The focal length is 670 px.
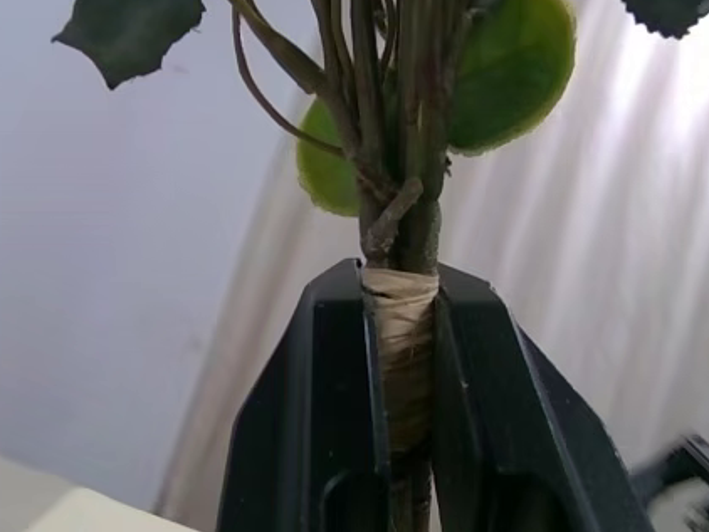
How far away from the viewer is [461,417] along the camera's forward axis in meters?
0.071

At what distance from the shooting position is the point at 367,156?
92 mm

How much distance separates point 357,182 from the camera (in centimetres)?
9.4

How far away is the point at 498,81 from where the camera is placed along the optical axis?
0.348ft

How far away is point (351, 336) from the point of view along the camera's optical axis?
8.0 cm

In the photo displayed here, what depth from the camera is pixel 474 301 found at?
8.6 cm

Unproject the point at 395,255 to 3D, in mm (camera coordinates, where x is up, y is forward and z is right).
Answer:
(1, 94, 6)

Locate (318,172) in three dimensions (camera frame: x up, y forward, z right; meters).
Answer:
(0.019, 0.132, -0.007)

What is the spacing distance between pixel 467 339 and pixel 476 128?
0.140ft

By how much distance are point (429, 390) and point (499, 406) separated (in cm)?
2.1

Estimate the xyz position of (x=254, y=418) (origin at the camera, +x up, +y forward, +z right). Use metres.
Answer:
(-0.016, 0.069, -0.010)

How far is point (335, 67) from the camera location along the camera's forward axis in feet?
0.315

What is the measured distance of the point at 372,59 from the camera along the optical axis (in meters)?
0.091

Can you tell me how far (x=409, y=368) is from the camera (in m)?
0.089
